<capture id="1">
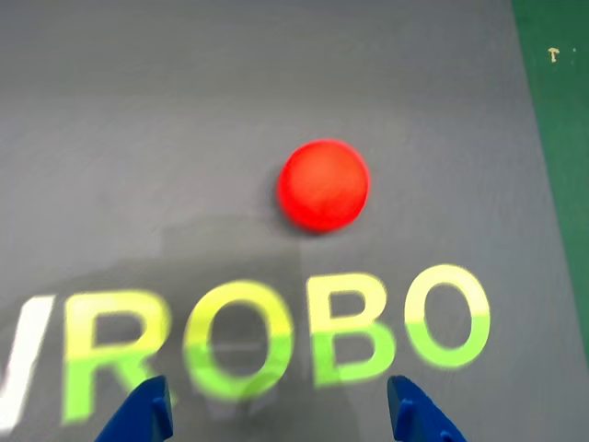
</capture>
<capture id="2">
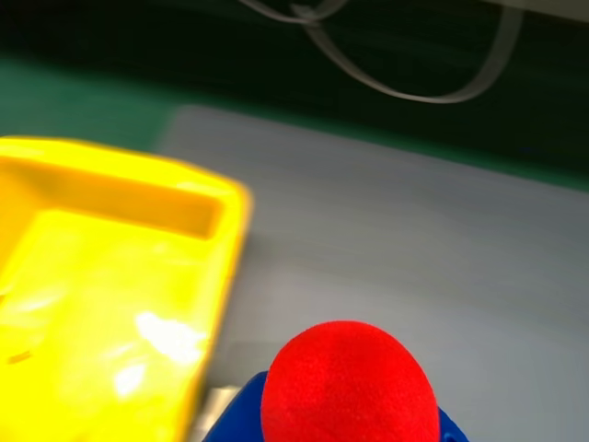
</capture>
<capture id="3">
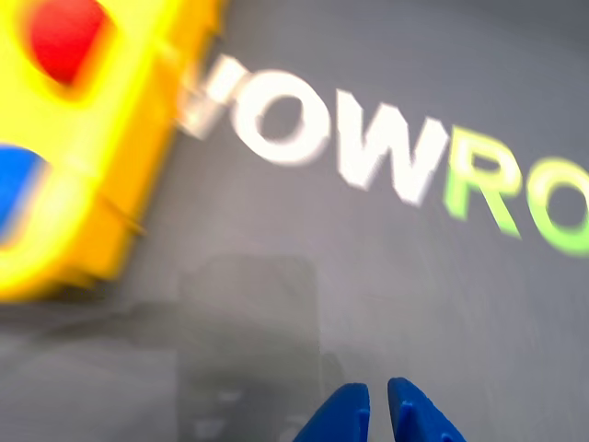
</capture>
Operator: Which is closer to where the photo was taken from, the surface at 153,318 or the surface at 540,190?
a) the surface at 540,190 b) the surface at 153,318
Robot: b)
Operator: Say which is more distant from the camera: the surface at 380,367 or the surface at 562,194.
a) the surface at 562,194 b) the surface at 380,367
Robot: a)
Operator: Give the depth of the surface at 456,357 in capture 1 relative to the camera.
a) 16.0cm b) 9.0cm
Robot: a)
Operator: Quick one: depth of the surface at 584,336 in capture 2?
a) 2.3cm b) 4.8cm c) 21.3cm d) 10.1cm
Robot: c)
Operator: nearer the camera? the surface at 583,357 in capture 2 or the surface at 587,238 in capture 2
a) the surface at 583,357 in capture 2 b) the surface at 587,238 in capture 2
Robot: a)
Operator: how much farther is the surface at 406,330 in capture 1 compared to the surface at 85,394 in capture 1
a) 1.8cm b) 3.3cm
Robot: b)
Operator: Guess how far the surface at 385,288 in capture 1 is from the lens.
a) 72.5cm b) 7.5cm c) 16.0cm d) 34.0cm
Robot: c)
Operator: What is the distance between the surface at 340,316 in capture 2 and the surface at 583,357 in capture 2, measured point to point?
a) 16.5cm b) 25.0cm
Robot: a)
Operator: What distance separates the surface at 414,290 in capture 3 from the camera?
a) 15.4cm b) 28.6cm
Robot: a)
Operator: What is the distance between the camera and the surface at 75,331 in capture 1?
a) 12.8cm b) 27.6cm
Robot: a)
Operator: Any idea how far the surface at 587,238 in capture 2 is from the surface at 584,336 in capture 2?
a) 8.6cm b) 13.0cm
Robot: a)
